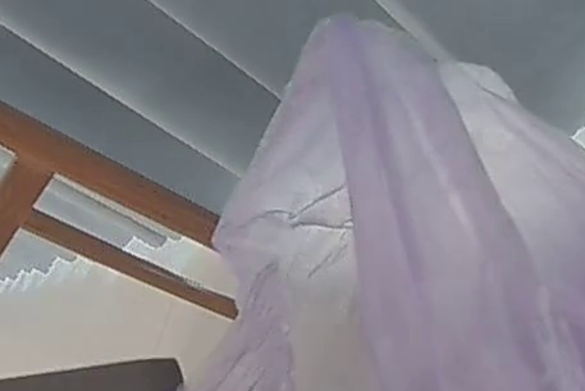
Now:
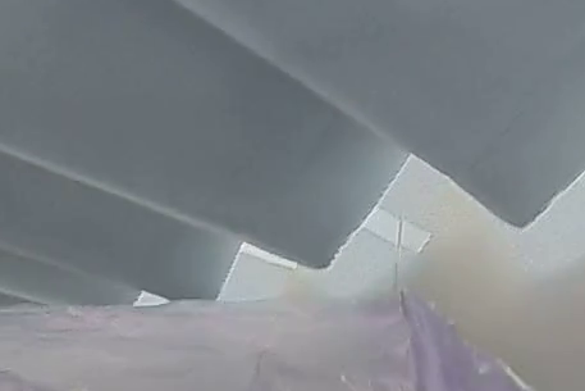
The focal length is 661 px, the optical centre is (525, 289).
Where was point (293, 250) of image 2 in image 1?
[537, 129]
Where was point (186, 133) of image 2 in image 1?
out of view
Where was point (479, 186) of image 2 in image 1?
out of view
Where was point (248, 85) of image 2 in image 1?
out of view
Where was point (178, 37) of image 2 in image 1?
out of view
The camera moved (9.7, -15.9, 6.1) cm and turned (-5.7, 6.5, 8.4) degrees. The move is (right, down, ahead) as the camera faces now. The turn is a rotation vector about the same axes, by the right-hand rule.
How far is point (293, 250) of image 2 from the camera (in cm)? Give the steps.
In image 1: (537, 129)
Lens distortion: too large to triangulate
Depth by eye ≈ 48.0 cm
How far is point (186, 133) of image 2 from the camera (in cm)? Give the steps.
In image 1: out of view, so can't triangulate
Depth by eye ≈ 36.8 cm
